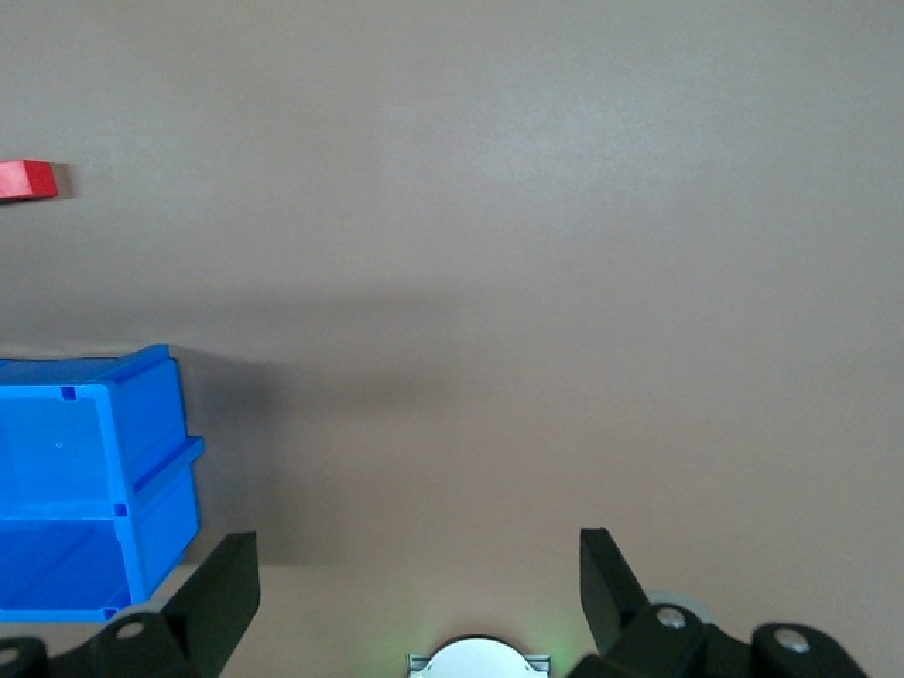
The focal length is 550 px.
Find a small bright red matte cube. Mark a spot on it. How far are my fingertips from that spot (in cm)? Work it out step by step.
Where the fingertips would meet: pixel (419, 540), depth ≈ 16.4 cm
Small bright red matte cube: pixel (26, 180), depth ≈ 54.6 cm
Ahead = object depth - fingertip depth = 54.6 - 16.4 = 38.2 cm
Right of the fingertips ≈ -42.2 cm
Down from the fingertips ≈ -22.2 cm
Distance = √(ahead² + right² + down²) = √(38.2² + (-42.2)² + (-22.2)²) = 61.1 cm
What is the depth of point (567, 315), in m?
0.60
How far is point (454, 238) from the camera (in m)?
0.58
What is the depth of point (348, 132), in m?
0.56
